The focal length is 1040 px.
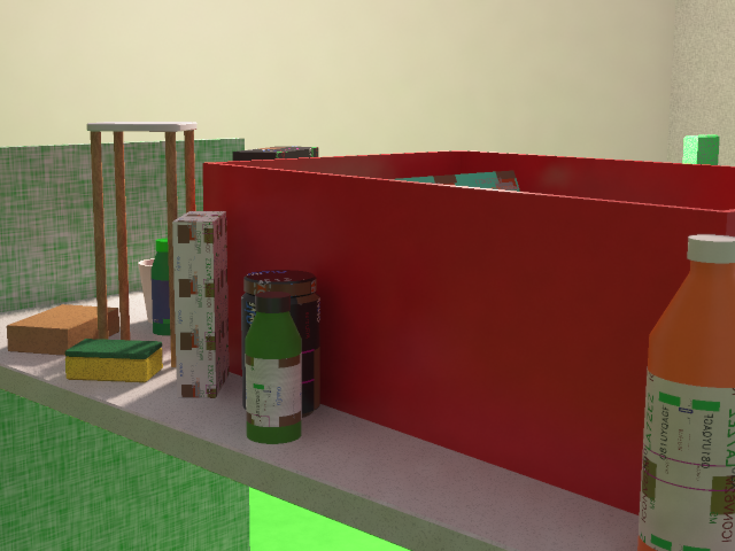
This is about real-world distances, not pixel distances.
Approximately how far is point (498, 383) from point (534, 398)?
3.6 cm

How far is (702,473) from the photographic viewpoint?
0.62 meters

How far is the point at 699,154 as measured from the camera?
2.55 meters

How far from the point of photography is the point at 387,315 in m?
0.91

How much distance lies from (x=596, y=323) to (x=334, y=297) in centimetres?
29.0

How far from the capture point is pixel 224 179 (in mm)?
1074

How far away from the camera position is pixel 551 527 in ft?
2.35

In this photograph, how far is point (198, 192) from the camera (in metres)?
1.62

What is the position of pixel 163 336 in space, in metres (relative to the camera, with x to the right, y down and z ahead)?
(-0.248, 0.075, 1.263)

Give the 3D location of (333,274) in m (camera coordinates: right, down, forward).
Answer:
(-0.031, -0.001, 0.960)

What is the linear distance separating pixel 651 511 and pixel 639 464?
87 millimetres

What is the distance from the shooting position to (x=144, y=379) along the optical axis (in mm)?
1060

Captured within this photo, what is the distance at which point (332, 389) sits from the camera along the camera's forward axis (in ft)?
3.21

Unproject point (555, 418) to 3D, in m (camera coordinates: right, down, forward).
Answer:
(0.141, 0.108, 0.785)

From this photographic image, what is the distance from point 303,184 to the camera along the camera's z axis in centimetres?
97.7

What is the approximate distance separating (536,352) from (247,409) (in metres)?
0.26

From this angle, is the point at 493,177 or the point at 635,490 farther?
the point at 493,177

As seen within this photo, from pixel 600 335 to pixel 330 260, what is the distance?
29.9cm

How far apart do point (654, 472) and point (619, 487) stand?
0.353ft
